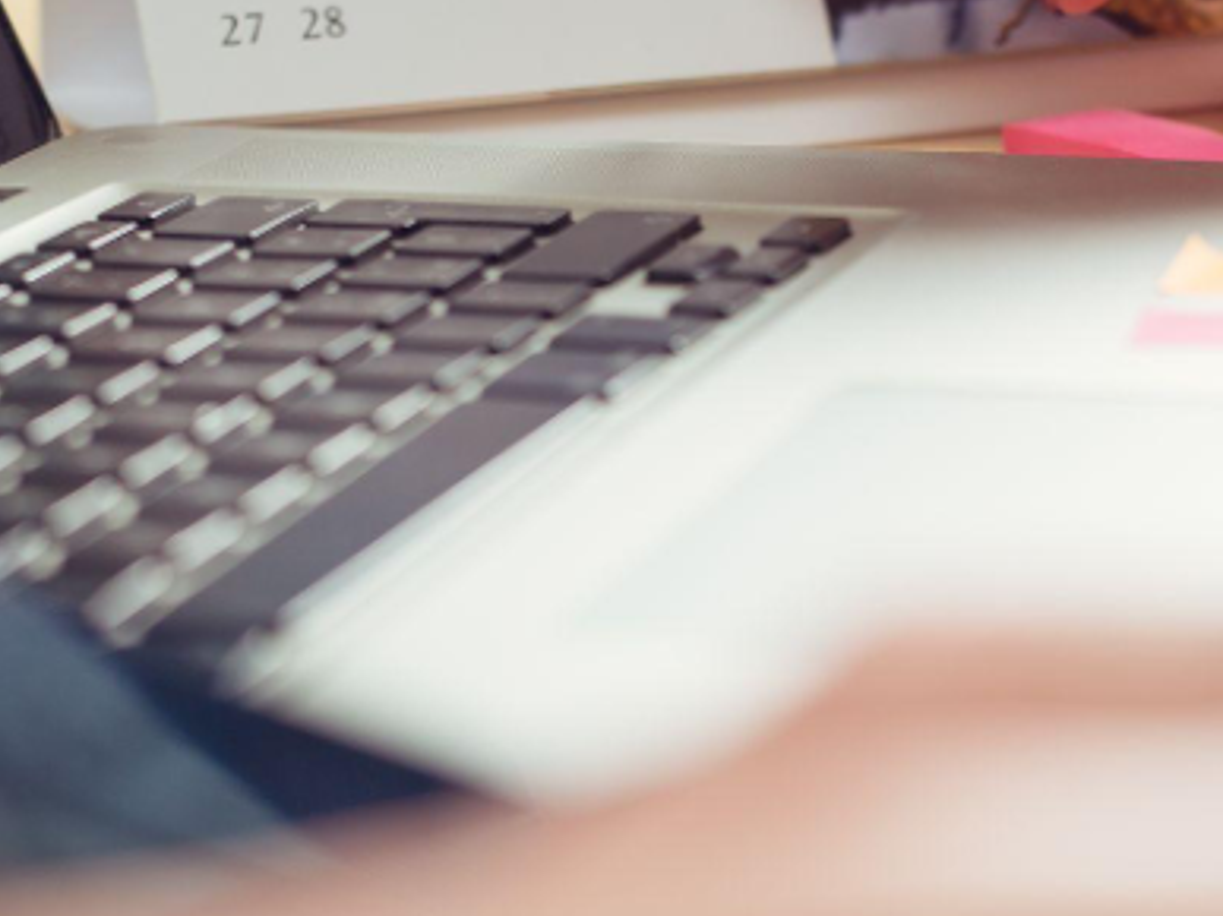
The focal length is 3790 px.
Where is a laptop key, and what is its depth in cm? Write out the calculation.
Position in the image: (352, 522)
Opposite edges: (156, 645), (557, 405)
Apparent size = √((557 − 156)² + (645 − 405)²) = 467 px
Real size ≈ 5.5 cm
Distance from the camera = focal length × real size / apparent size = 3790 × 5.5 / 467 = 44.6 cm
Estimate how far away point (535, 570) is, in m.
0.443
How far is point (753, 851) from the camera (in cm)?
34.0
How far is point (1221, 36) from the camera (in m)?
0.688
